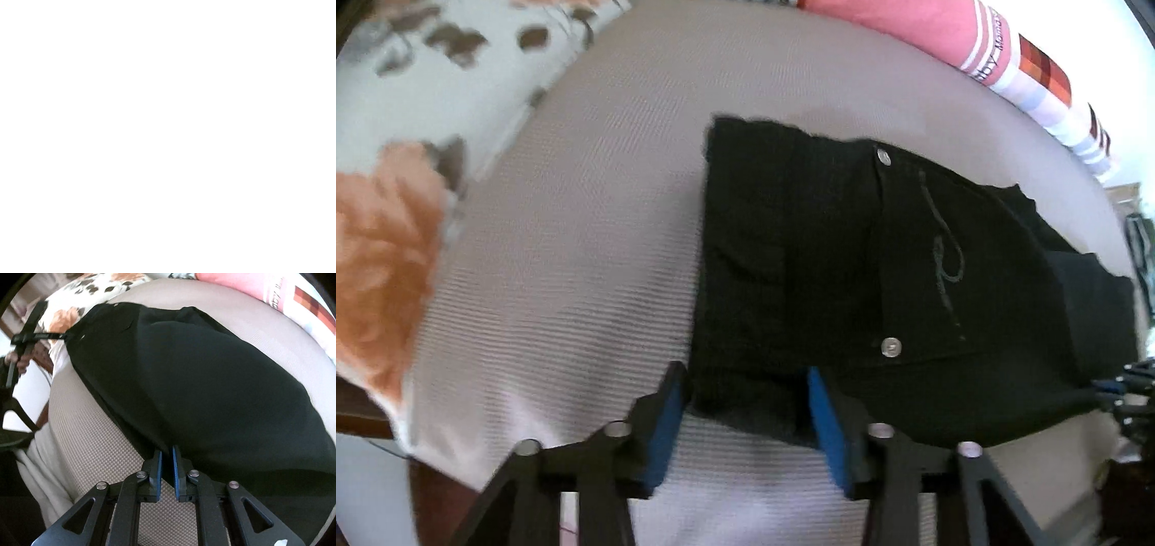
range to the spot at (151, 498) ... 0.063 m
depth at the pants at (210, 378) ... 0.128 m
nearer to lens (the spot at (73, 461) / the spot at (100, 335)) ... the spot at (73, 461)
